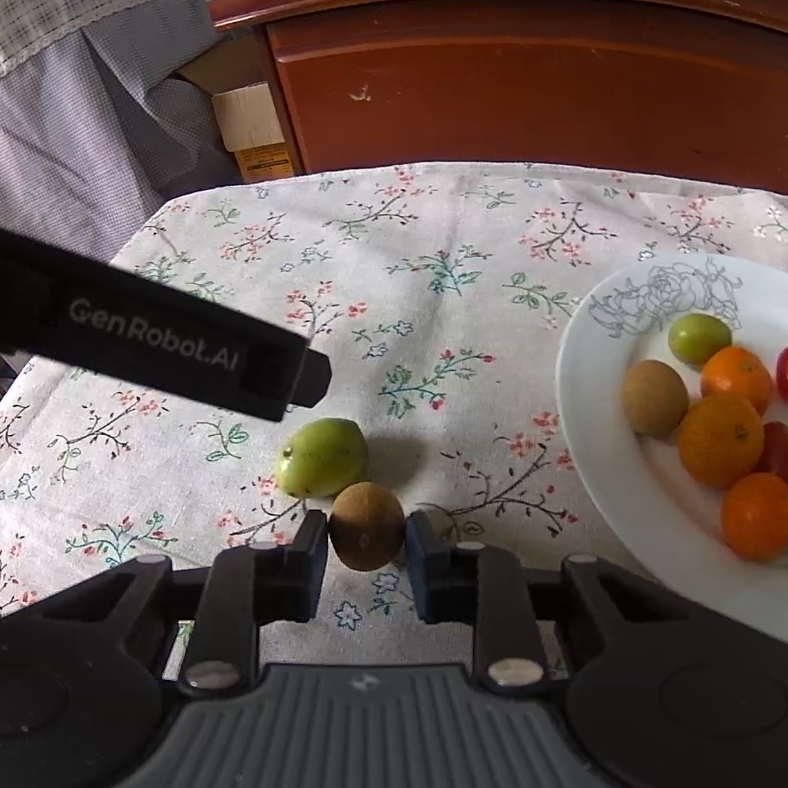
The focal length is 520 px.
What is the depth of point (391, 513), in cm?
13.8
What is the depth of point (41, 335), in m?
0.078
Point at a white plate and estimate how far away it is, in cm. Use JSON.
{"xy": [664, 516], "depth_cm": 15.5}
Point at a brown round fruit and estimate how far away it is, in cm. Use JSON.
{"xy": [368, 516], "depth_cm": 13.6}
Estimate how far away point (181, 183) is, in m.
0.535
